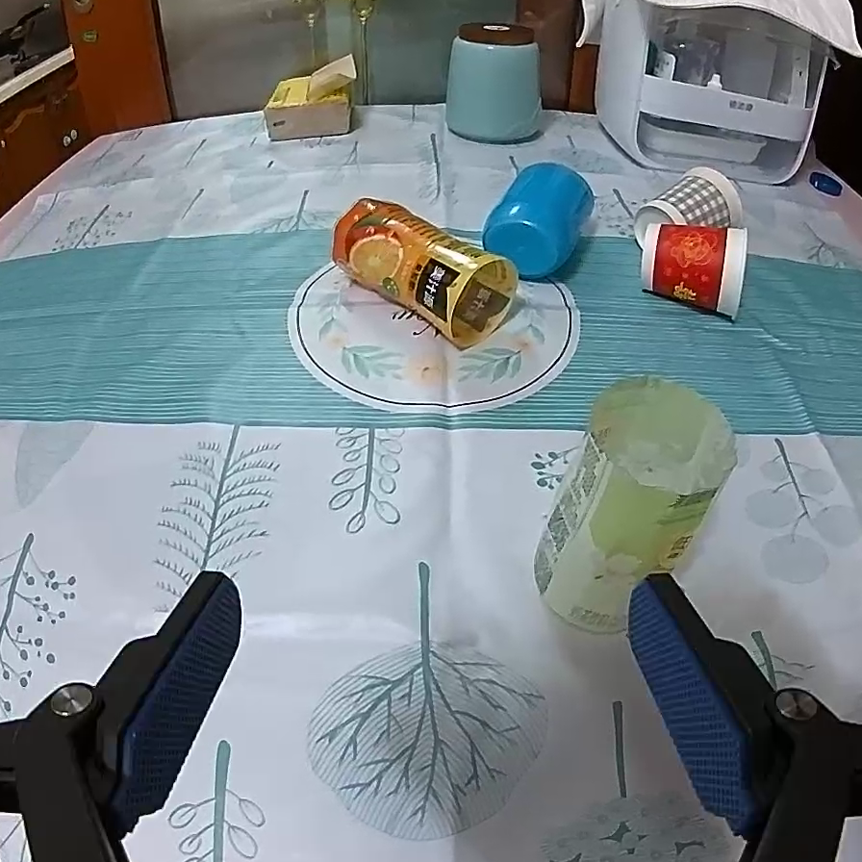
Query: If the red paper cup at (694, 261) slides right in the image, does the sideways gap between it and the blue cup at (540, 232) get smaller? Answer in JSON.
Result: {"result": "no"}
Query: If a wiper moved leftward across the whole photo, which would it pass later, the pale green cup at (634, 501) or the orange cup at (427, 272)? Answer in JSON.
Result: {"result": "the orange cup"}
Query: From the camera's viewpoint, on which side of the red paper cup at (694, 261) is the teal canister located: right or left? Answer in JSON.
Result: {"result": "left"}
Query: Sweeping the orange cup at (427, 272) farther from the pale green cup at (634, 501): fingers go on which side of the orange cup at (427, 272), left or right, in the camera view? Answer in JSON.
Result: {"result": "right"}
Query: Which side of the photo, top or bottom, should a crop start from so that the teal canister disappears before the orange cup at (427, 272)? Answer in JSON.
Result: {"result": "top"}
Query: Which way, right or left, should you tell someone standing behind the camera and facing the same way to turn so the checked grey cup at (689, 208) is straight ahead? Answer in JSON.
Result: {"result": "right"}
